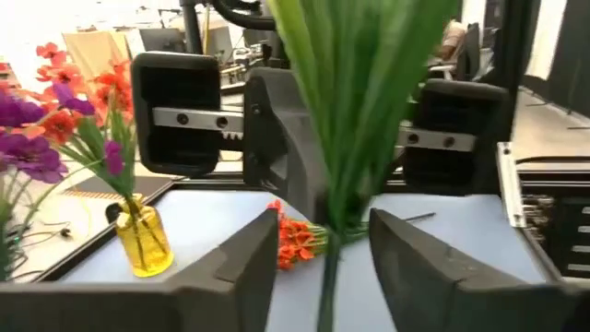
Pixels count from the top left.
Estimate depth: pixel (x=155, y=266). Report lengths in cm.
47.7 centimetres
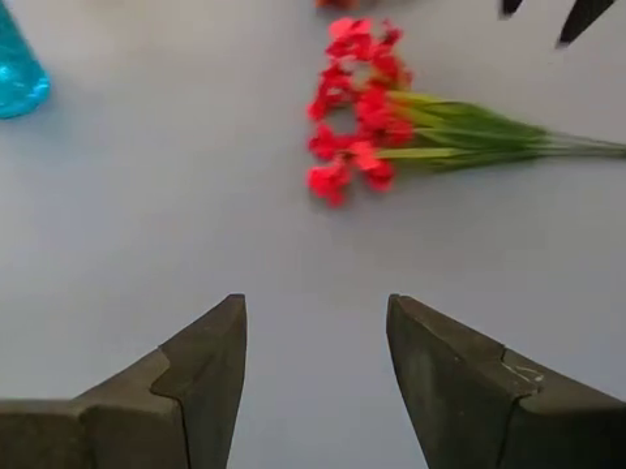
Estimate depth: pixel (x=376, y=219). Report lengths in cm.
30.4 centimetres
